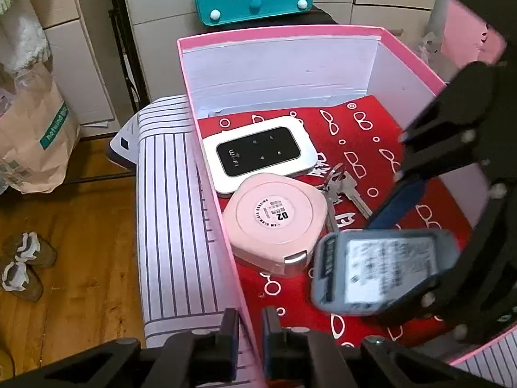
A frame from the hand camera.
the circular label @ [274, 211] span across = 2.9 cm
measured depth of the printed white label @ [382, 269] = 20.7 cm
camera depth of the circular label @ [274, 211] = 25.4 cm
